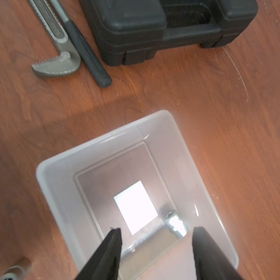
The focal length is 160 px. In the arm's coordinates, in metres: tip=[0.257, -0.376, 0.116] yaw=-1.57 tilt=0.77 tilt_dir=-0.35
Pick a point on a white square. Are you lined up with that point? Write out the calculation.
White square: pixel (135, 206)
Spot straight below the gripper: (132, 208)
Gap right in the picture ≈ 0.003 m
Gap up in the picture ≈ 0.002 m
Picture right, in the arm's axes = (cos(yaw), sin(yaw)) = (cos(-1.57), sin(-1.57)) = (0.001, -1.000)
Picture up, in the arm's axes = (-sin(yaw), cos(yaw)) = (1.000, 0.001)
Move = gap right × picture right + gap up × picture up = 0.003 × (0.001, -1.000) + 0.002 × (1.000, 0.001) = (0.002, -0.003) m
Target = tip + move = (0.257, -0.376) + (0.002, -0.003) = (0.259, -0.379) m
Distance to move = √(0.002² + (-0.003)²) = 0.004 m
Lined up (within 0.02 m)? 0.004 < 0.02, so yes
